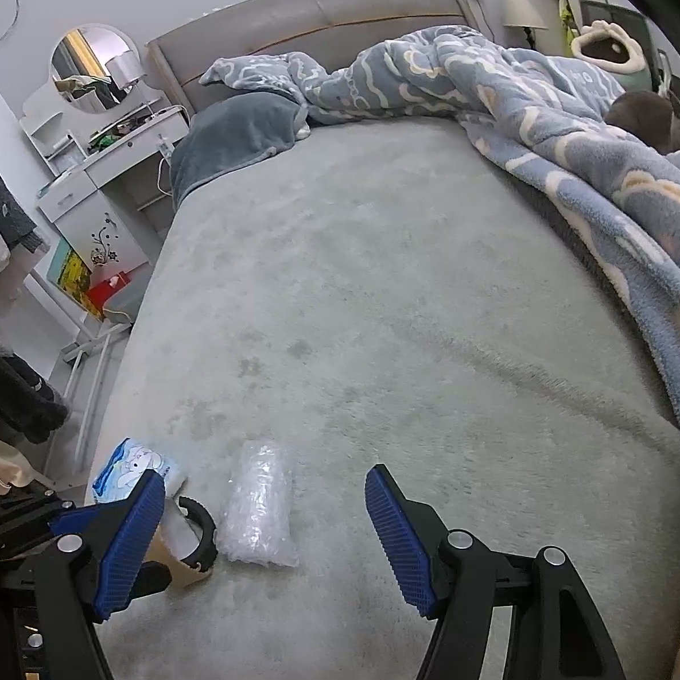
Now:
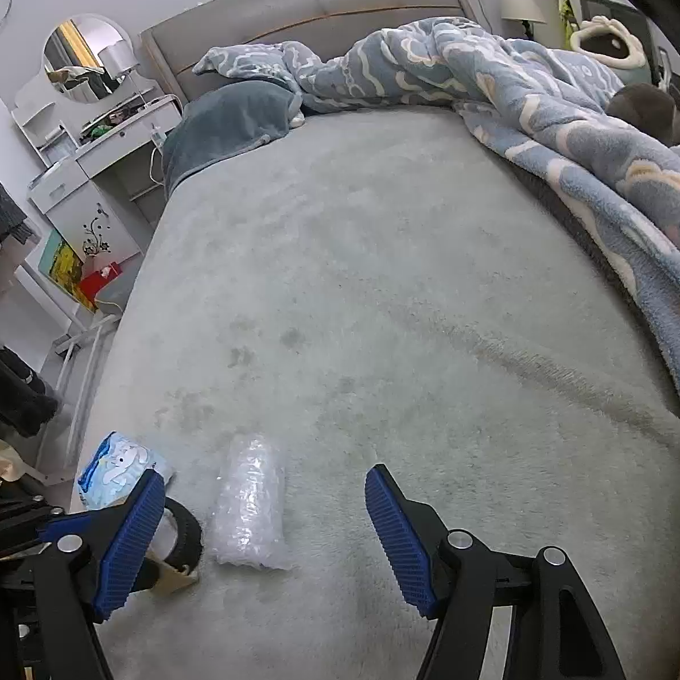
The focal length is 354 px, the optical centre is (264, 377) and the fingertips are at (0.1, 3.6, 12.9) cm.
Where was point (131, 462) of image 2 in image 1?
[145, 467]
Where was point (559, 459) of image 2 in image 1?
[551, 463]
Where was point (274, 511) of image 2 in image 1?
[281, 511]
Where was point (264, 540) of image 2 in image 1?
[273, 538]
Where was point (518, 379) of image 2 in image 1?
[513, 387]
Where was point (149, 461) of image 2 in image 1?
[162, 466]
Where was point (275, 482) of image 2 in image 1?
[283, 485]
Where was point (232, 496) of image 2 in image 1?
[243, 497]
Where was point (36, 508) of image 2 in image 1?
[48, 502]
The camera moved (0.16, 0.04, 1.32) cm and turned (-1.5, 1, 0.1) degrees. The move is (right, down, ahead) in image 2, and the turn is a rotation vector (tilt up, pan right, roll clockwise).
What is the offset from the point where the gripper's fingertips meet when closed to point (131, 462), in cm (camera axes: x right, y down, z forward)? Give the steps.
Same point in image 1: (145, 467)
Lens distortion: small
With the camera's turn undone = (145, 467) rotated by (1.5, -1, -0.1) degrees = (139, 458)
Shift in x = 139 - 131 = 8 px, too small to triangulate
Depth ≈ 21.8 cm
Right of the camera ≈ -8.8 cm
Down from the camera ≈ 5.6 cm
Offset = (right, down, depth) - fingertips = (-8.8, 5.6, 21.8) - (0.1, 3.6, 12.9) = (-8.9, 2.0, 8.9) cm
Between the fingers? no
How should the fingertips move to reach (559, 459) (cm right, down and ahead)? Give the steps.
Same point in image 1: (551, 463)
Lens distortion: too large to triangulate
Depth ≈ 12.3 cm
Right of the camera ≈ 14.4 cm
Down from the camera ≈ 4.0 cm
Offset = (right, down, depth) - fingertips = (14.4, 4.0, 12.3) - (0.1, 3.6, 12.9) = (14.3, 0.4, -0.6) cm
Between the fingers? no
